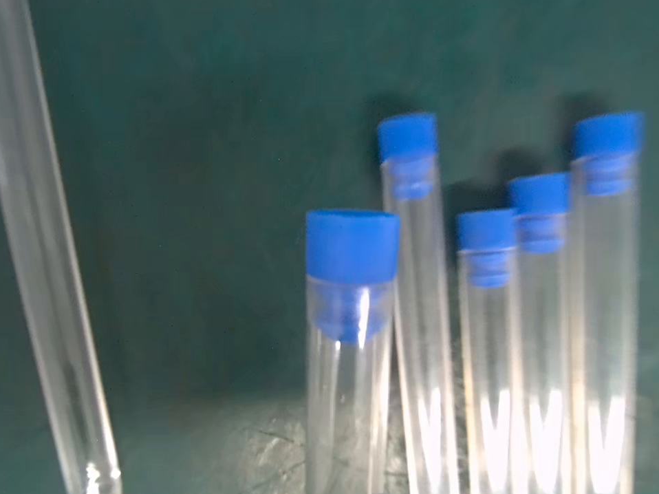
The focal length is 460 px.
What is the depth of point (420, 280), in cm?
13.5
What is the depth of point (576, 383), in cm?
14.0
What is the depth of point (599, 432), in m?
0.142
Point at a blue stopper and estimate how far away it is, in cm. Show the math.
Location: (608, 138)
Edge pixels: (575, 154), (638, 154)
Size in the image = 638 − 575 = 63 px
Physical size ≈ 1.7 cm
Depth = focal length × physical size / size in the image = 460 × 1.7 / 63 = 12.4 cm
